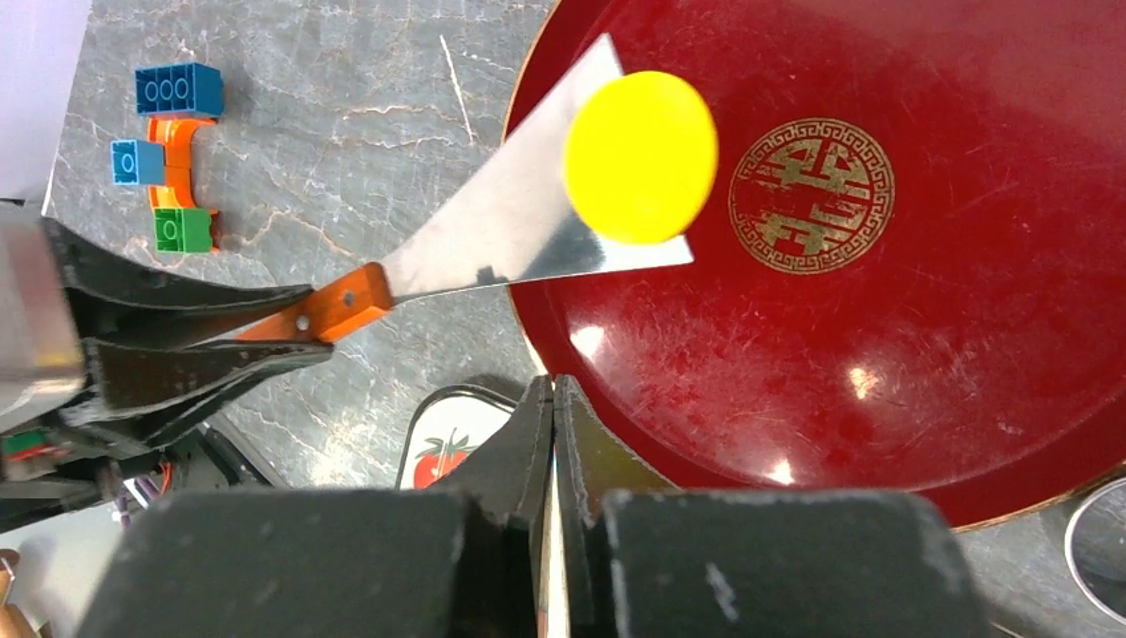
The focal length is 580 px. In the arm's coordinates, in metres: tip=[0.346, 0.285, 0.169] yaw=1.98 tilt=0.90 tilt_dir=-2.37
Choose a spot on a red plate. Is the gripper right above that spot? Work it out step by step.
Red plate: at (878, 344)
Where the gripper would land: (685, 337)
Offset right in the picture ≈ 0.086 m
Offset up in the picture ≈ 0.000 m
Picture right, in the arm's axes = (cos(yaw), sin(yaw)) = (cos(1.98), sin(1.98)) = (-0.398, 0.917)
Picture up, in the arm's axes = (-sin(yaw), cos(yaw)) = (-0.917, -0.398)
Move = offset right * picture right + offset up * picture up = 0.086 * (-0.398, 0.917) + 0.000 * (-0.917, -0.398) = (-0.034, 0.079) m
Target = tip + move = (0.346, 0.285) + (-0.034, 0.079) = (0.312, 0.364) m
Distance to move = sqrt((-0.034)^2 + 0.079^2) = 0.086 m
Lined up (within 0.02 m)? 0.086 >= 0.02, so no
